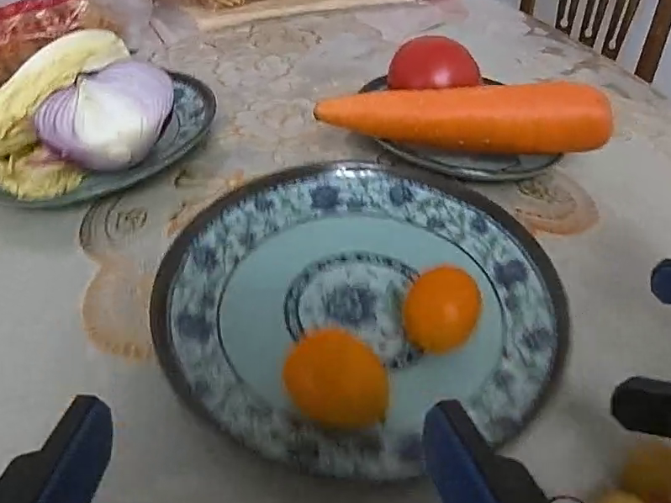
1. would the carrot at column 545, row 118 travel farther from the camera or closer to it on its way to the orange at column 335, row 379?
closer
2. Direction in the image for moving the carrot to the big blue-patterned plate at column 307, row 246? Answer up or down.
down
3. Is the orange at column 335, row 379 too wide to grasp if the fingers open to 3.1 in?
No
4. In the image, is the carrot down or up with respect to the orange at column 335, row 379?
up
5. Left or right: which way does the big blue-patterned plate at column 307, row 246 travel to reach the carrot in this shot?
right
6. The smaller plate at column 194, row 103 is the goal: which vertical direction on screen gets the orange at column 335, row 379 there?
up
7. Moving the smaller plate at column 194, row 103 toward the orange at column 335, row 379: is that a move to the left or to the right in this view?
right
